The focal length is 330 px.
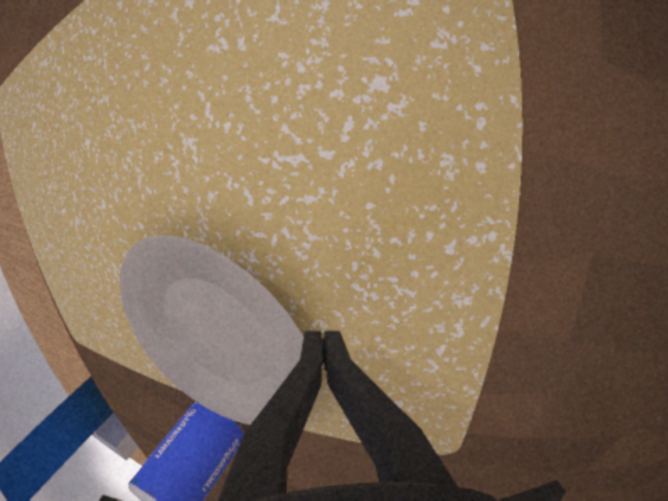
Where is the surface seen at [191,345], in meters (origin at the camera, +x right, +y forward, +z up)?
(-0.118, 0.250, -0.080)

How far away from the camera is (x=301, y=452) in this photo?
28.7cm

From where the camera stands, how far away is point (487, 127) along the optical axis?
4.93 inches

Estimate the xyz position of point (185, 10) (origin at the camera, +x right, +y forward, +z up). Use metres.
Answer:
(-0.078, 0.136, 0.133)

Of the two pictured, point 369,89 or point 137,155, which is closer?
point 369,89

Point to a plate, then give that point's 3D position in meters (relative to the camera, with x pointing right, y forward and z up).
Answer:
[208, 324], at (-0.093, 0.230, -0.056)

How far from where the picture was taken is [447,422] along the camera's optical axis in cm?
20.6

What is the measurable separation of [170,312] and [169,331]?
2.4 cm

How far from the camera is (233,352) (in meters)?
0.235

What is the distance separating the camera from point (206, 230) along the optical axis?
0.196 m

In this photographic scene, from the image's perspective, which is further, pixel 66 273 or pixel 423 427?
pixel 66 273

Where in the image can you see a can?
(188, 458)

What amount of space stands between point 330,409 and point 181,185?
19.3 centimetres

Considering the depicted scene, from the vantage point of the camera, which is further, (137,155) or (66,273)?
(66,273)

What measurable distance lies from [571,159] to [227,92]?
0.170 meters

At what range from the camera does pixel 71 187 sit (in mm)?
227

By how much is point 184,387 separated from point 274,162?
226 mm

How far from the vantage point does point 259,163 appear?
165 mm

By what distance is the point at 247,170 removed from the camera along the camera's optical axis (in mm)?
169
